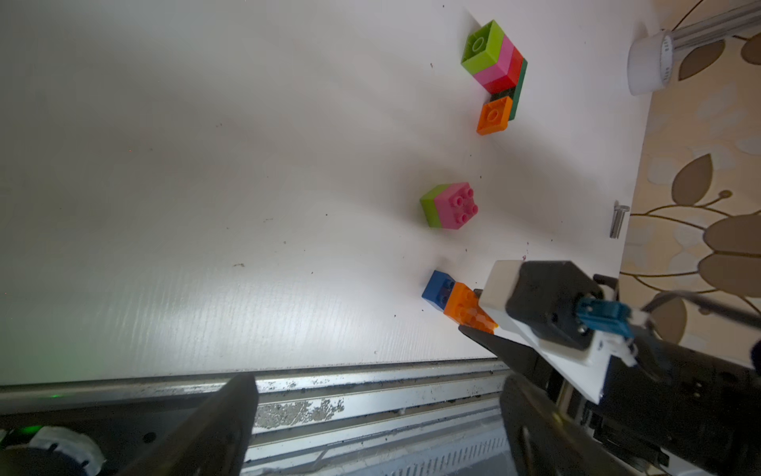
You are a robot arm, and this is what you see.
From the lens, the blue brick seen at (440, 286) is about 0.271 meters away.
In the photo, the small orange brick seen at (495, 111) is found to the right of the gripper.
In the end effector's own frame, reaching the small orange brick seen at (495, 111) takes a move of 0.129 meters right, 0.072 meters up and 0.253 meters forward.
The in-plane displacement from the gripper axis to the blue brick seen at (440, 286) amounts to 0.063 meters right and 0.076 meters down.
